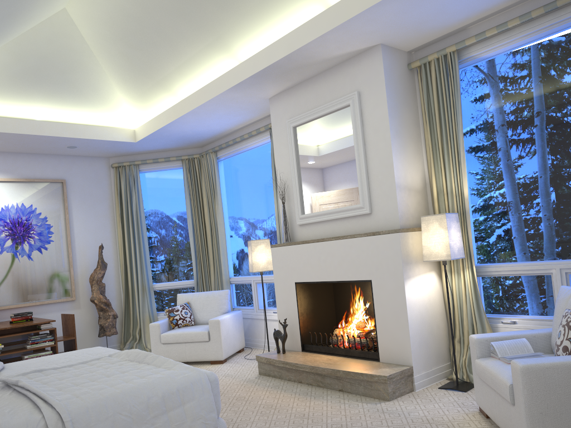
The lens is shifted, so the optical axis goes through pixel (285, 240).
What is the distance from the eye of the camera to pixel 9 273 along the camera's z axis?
5.53 metres

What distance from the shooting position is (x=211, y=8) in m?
3.82

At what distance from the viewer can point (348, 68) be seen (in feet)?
12.7

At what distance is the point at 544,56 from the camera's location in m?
3.20

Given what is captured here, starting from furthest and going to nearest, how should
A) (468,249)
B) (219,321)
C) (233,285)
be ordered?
(233,285), (219,321), (468,249)

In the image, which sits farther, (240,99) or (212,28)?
(240,99)

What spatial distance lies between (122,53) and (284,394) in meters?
3.47

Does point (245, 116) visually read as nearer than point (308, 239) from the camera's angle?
No

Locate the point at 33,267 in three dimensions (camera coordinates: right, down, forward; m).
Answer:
(-2.90, 0.31, 5.69)

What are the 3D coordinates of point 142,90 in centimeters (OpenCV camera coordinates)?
(-150, -158, 517)

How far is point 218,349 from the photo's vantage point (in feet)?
16.2

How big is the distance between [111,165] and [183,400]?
478 centimetres

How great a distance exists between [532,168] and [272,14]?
2157 millimetres

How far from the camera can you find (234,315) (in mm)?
5340

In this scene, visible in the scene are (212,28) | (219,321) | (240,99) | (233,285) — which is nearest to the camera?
(212,28)

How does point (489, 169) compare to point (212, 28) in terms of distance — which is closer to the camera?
point (489, 169)

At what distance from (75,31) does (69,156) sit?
1866 mm

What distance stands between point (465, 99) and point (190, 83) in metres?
2.57

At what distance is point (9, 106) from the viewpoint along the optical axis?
16.2ft

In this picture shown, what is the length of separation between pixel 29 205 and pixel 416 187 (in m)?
4.42

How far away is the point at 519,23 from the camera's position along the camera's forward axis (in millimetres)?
3163

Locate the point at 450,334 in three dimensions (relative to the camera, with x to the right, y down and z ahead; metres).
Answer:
(1.23, 0.70, 3.68)

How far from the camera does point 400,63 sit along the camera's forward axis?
3.74 meters
